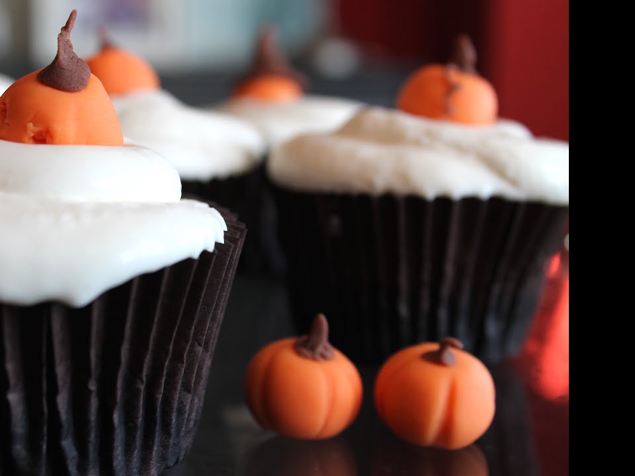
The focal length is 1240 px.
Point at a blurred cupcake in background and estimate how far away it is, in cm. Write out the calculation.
Position in the image: (423, 219)
Endpoints: (290, 293), (565, 143)
Apparent span = √((565 - 290)² + (293 - 143)²) = 313 px
Actual span ≈ 7.6 cm
Depth = focal length × actual span / apparent span = 1240 × 7.6 / 313 = 30.1 cm
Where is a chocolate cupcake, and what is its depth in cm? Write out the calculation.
Position in the image: (37, 291)
Endpoints: (10, 471), (75, 10)
Apparent span = √((75 - 10)² + (471 - 10)²) = 466 px
Actual span ≈ 8.4 cm
Depth = focal length × actual span / apparent span = 1240 × 8.4 / 466 = 22.4 cm
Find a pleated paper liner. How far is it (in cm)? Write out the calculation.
Position in the image: (416, 268)
Endpoints: (289, 264), (543, 274)
Apparent span = √((543 - 289)² + (274 - 264)²) = 254 px
Actual span ≈ 6.2 cm
Depth = focal length × actual span / apparent span = 1240 × 6.2 / 254 = 30.3 cm
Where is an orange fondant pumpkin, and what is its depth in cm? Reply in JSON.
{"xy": [57, 103], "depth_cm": 22.7}
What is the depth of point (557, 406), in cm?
28.0
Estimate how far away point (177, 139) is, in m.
0.334
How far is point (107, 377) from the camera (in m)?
0.230
